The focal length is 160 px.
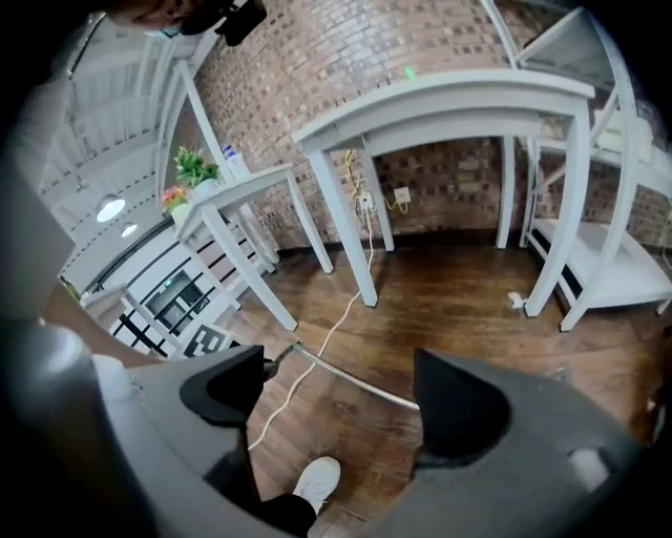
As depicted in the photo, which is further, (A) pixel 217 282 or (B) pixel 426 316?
(A) pixel 217 282

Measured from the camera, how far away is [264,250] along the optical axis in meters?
1.535

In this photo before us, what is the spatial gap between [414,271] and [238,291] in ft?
4.980

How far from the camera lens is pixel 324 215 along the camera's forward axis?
120.4cm

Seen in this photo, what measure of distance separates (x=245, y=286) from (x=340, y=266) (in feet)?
3.343

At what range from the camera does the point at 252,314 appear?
1.059 meters

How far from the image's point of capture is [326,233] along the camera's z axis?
1.314 meters

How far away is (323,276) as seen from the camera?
112.5 centimetres

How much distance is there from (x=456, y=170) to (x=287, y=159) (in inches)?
43.26

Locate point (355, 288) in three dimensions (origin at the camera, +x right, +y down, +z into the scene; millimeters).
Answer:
(103, 100, 915)

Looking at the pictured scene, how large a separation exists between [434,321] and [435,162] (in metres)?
0.794

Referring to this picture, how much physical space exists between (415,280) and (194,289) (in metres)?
1.708

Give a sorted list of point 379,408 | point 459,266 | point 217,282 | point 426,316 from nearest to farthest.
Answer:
point 379,408, point 426,316, point 459,266, point 217,282

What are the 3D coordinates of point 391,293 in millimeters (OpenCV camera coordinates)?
(273, 115, 784)

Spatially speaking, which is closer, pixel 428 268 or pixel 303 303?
pixel 428 268

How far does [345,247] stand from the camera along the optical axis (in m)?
0.587

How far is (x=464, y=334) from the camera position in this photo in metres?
0.481

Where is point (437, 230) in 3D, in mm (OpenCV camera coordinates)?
(628, -256, 893)

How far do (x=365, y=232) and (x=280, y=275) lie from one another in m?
0.822

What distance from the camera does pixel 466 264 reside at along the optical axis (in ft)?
2.393

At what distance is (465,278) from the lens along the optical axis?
66.4 centimetres

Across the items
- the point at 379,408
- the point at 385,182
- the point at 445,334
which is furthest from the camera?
the point at 385,182

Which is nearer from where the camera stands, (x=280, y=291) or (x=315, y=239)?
(x=315, y=239)
